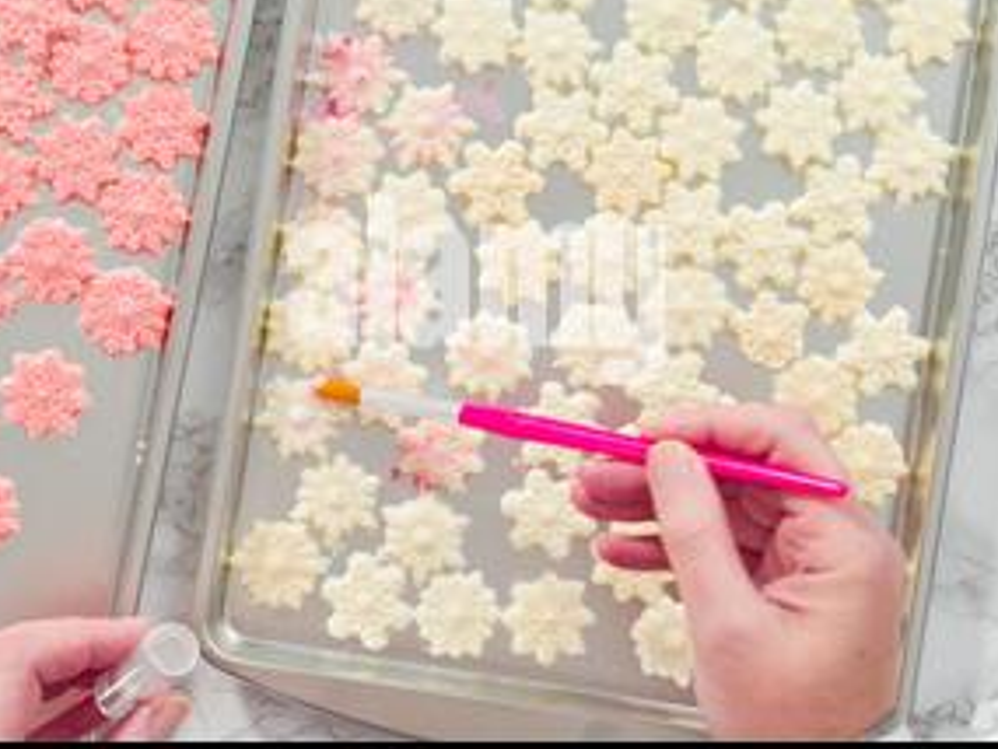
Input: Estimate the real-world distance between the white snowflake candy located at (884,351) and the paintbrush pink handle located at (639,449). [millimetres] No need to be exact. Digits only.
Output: 113
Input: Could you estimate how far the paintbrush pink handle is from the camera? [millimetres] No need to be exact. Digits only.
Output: 874
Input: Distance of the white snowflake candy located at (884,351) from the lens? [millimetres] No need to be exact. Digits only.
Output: 915
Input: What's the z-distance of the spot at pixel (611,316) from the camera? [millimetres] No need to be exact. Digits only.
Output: 923
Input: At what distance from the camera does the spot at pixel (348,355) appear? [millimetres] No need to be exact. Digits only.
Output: 921
